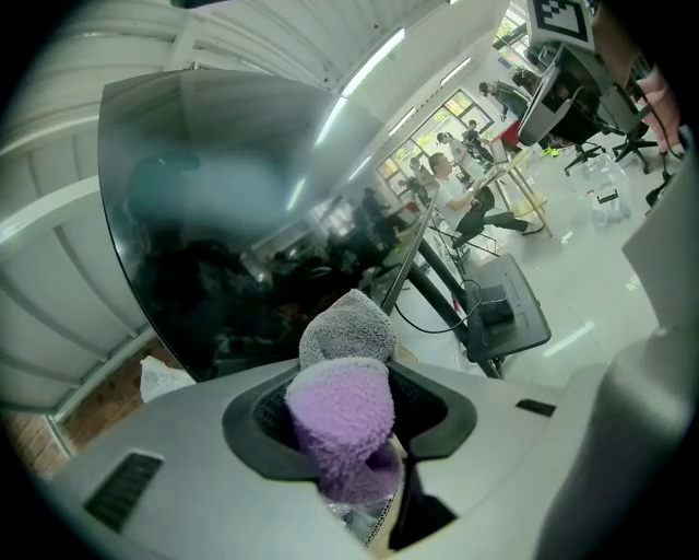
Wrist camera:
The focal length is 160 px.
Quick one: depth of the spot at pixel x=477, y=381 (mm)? About 61 millimeters.
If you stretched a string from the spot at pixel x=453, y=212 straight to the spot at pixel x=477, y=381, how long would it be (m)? About 1.917 meters.
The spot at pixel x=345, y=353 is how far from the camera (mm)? About 92 millimeters.
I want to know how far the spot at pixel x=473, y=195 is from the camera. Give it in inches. About 53.0 inches.
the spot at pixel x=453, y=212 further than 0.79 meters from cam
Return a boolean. True
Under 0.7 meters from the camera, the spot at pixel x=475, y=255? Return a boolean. False
